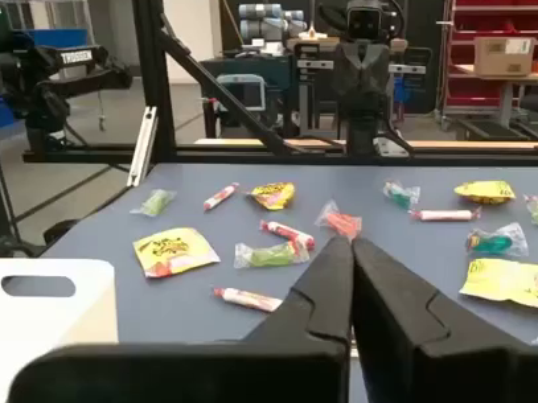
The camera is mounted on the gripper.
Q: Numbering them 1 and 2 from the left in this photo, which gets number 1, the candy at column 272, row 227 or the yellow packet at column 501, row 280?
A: the candy
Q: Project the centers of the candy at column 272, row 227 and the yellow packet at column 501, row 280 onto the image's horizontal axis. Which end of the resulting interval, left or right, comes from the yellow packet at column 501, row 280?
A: right
